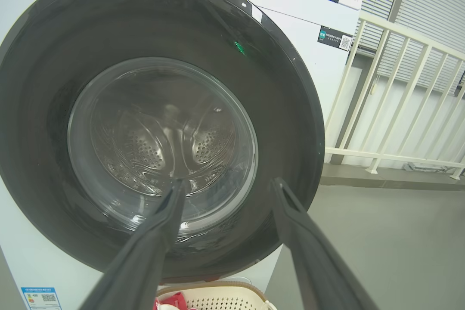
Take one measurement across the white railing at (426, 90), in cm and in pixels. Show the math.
Actual size ≈ 87.9 cm
Endpoints: (404, 161), (442, 44)
Size in pixels = √((442 - 404)² + (161 - 44)²) = 123 px
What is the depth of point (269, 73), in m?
0.301
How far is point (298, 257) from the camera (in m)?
0.070
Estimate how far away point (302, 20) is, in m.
0.333
